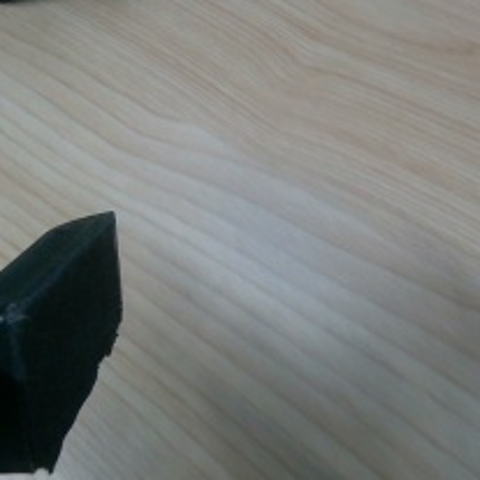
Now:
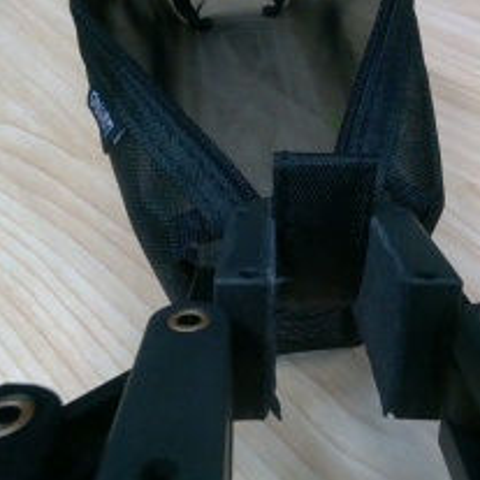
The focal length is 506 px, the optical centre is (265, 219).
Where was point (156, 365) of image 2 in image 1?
on the gripper
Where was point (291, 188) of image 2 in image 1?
moved
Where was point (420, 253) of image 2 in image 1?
on the gripper
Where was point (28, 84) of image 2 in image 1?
out of view
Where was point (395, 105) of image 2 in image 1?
out of view
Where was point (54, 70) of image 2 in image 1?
out of view
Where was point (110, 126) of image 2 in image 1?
out of view
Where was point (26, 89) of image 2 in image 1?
out of view
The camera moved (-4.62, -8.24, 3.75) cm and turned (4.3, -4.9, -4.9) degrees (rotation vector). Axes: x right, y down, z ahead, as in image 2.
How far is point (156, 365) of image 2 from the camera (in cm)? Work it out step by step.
Same point in image 1: it moves with the camera, so can't triangulate
Depth: about 6.3 cm
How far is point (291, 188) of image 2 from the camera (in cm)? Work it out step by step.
Same point in image 1: it moved, so can't triangulate
Depth: about 8.8 cm
